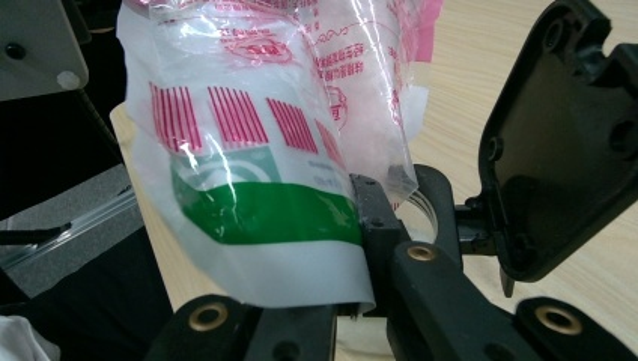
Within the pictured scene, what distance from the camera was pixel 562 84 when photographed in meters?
0.097

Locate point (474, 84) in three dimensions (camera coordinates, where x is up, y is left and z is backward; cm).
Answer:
(9.9, -16.3, -34.0)

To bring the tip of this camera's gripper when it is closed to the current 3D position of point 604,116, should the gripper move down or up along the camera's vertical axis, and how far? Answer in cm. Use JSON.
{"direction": "up", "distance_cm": 2.2}

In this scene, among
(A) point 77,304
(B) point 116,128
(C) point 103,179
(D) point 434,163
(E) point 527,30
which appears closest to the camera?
(D) point 434,163

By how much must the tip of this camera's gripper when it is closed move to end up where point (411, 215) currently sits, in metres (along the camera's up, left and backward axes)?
(-0.012, -0.038, -0.053)

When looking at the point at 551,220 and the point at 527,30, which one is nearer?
the point at 551,220

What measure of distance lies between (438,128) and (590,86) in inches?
8.99

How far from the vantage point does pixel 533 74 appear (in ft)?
0.380

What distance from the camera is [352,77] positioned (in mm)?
112

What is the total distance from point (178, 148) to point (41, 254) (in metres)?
1.597

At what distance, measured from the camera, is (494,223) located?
13.2 cm

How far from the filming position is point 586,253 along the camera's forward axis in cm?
20.1

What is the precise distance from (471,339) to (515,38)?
17.30 inches

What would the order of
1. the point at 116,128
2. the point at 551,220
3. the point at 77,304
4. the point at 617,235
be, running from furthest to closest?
1. the point at 116,128
2. the point at 77,304
3. the point at 617,235
4. the point at 551,220

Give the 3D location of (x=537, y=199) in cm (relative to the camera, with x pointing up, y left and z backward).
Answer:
(-0.6, -7.1, -10.5)

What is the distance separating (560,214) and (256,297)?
3.38 inches

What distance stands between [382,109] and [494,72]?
0.990 feet

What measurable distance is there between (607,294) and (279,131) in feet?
0.717

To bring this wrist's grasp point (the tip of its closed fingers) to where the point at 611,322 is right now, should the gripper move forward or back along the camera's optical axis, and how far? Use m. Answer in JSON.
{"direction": "forward", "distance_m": 0.062}

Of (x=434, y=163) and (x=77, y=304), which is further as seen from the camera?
(x=77, y=304)

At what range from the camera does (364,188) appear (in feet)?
0.325

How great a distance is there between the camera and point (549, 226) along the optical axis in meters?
0.096

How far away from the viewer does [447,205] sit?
0.149 m

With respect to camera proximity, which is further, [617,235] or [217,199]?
[617,235]

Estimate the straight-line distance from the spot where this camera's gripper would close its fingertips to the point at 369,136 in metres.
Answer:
0.025

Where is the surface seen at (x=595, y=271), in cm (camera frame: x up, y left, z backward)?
(-5.4, -16.5, -19.3)

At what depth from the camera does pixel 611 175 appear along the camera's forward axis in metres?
0.073
